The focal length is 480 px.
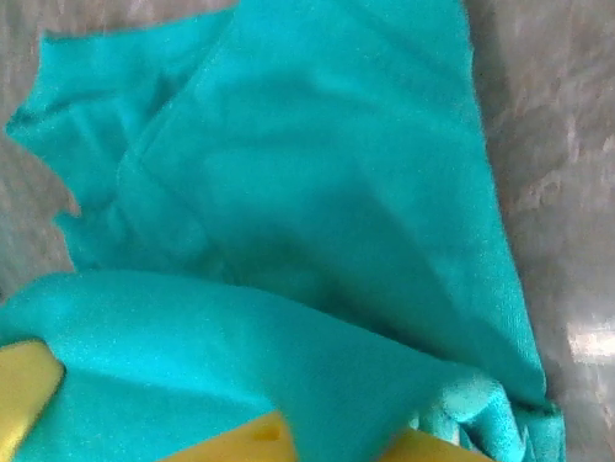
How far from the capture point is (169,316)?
0.136 meters

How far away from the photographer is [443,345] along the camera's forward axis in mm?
138

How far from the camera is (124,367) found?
148 mm

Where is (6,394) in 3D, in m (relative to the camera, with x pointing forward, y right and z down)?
(0.146, -0.091, 0.050)

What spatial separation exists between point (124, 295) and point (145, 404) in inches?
1.33

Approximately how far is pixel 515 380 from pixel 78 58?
18.9 centimetres

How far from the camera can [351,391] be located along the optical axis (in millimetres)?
77

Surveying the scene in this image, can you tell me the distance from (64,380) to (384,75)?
0.139 metres

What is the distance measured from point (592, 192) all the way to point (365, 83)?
0.200 ft

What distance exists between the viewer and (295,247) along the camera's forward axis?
15.9 cm

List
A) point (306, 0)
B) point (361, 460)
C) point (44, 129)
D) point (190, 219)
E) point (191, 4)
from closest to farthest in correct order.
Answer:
1. point (361, 460)
2. point (306, 0)
3. point (191, 4)
4. point (190, 219)
5. point (44, 129)

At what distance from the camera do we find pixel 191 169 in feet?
0.564

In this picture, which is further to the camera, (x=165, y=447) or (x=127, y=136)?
(x=127, y=136)

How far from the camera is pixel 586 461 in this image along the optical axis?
144 millimetres

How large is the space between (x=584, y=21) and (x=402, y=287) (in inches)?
3.09

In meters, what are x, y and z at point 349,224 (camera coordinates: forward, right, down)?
(0.143, 0.013, -0.002)

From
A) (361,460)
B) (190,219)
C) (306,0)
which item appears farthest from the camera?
(190,219)

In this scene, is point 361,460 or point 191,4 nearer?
point 361,460

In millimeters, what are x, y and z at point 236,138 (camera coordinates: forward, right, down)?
(155, -22, -29)

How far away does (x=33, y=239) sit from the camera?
0.980 ft

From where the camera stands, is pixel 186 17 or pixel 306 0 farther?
pixel 186 17

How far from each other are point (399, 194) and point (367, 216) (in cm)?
1.2

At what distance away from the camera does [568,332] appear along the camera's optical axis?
0.129 metres
